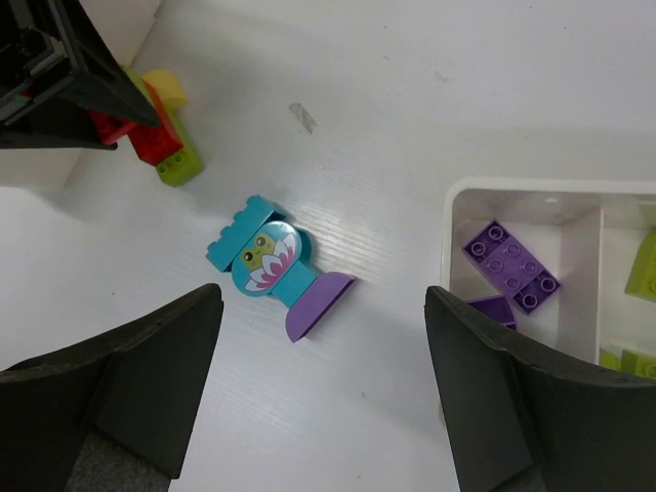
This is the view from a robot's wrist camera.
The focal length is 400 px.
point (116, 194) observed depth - 361mm
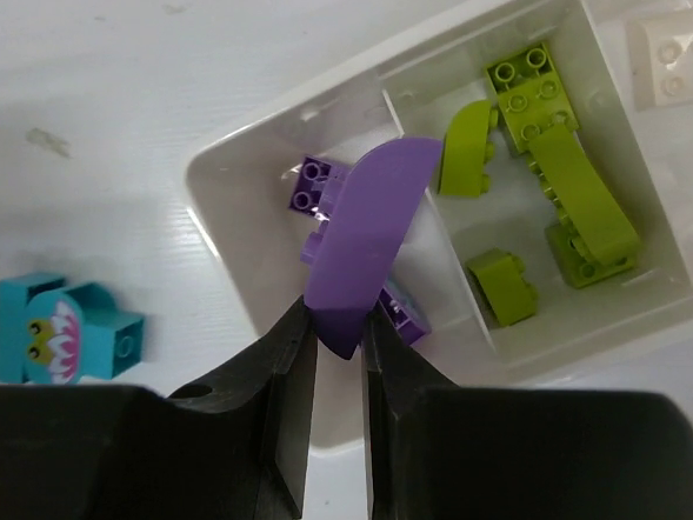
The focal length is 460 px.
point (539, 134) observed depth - 219mm
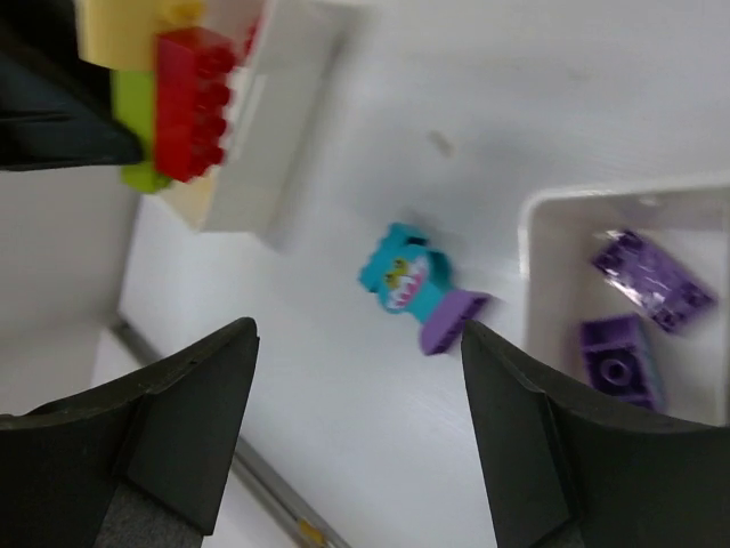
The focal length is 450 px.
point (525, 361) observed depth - 103mm
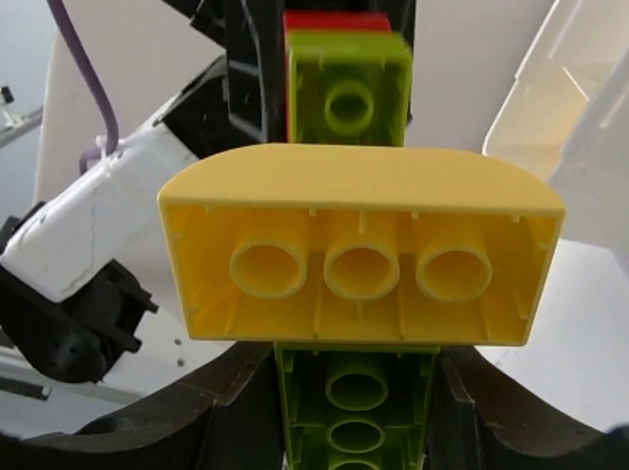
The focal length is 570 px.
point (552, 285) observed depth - 471mm
